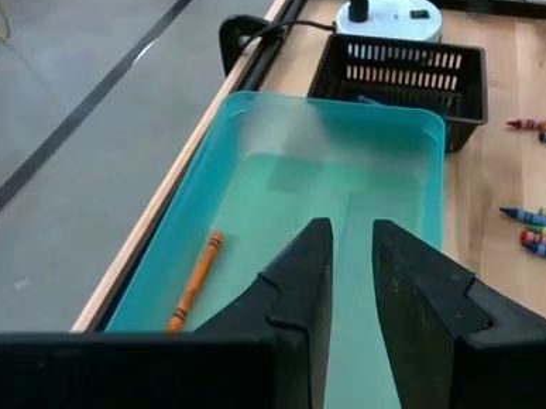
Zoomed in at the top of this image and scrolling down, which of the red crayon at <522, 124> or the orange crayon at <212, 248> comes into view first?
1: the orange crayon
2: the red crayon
2: the red crayon
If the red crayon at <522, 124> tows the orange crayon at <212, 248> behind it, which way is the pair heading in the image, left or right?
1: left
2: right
2: right
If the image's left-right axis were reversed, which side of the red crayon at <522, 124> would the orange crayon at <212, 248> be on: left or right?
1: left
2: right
2: right
